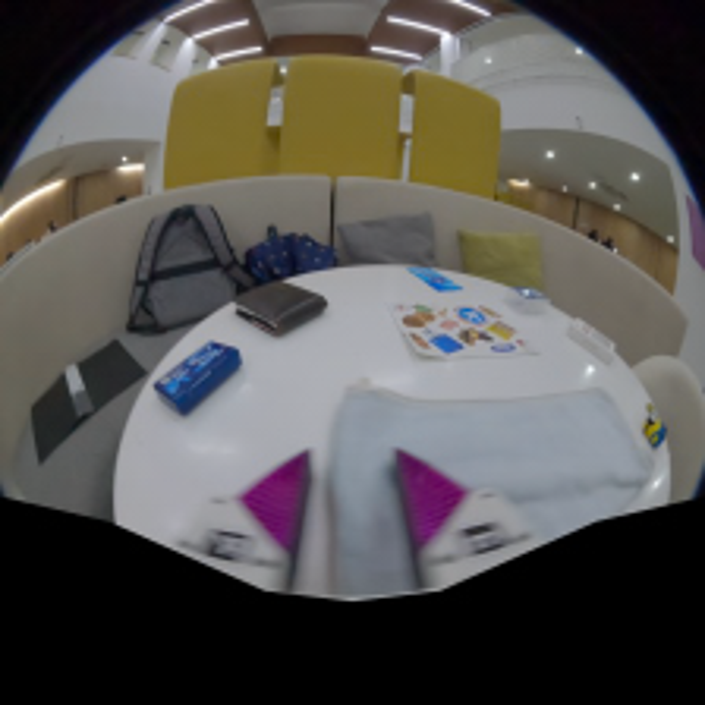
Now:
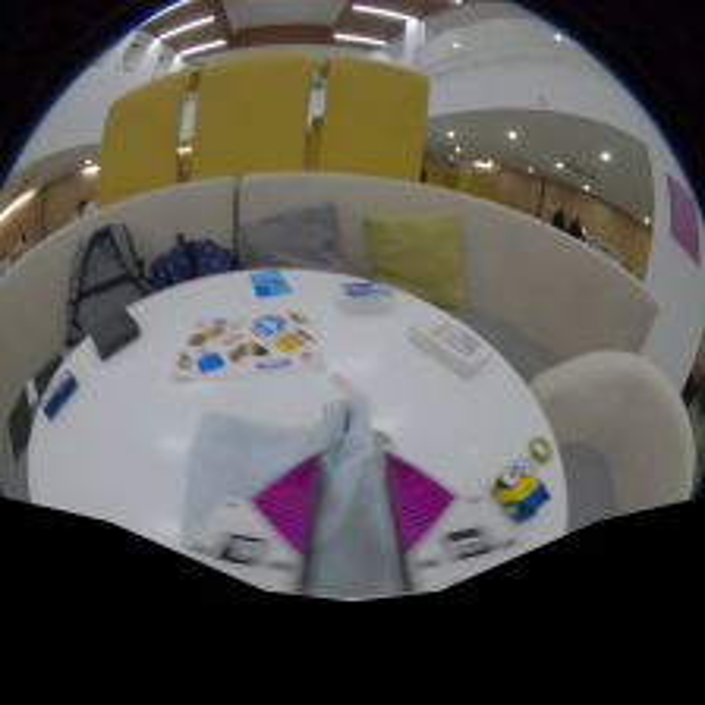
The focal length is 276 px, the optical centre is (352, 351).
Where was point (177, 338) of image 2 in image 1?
[383, 318]
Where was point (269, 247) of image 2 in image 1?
[374, 249]
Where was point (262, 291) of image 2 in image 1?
[437, 285]
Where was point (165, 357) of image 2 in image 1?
[383, 334]
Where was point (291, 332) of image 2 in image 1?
[493, 322]
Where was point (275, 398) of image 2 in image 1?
[525, 374]
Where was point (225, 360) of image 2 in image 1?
[459, 342]
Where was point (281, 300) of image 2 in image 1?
[460, 295]
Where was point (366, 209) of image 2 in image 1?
[459, 222]
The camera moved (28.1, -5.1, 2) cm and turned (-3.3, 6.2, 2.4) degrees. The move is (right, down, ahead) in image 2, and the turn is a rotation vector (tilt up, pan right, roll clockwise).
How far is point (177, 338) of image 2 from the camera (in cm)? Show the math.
In image 1: (383, 318)
Lens distortion: too large to triangulate
Depth by eye ≈ 38.1 cm
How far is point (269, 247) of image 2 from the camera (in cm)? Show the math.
In image 1: (374, 249)
Lens distortion: too large to triangulate
Depth by eye ≈ 97.9 cm
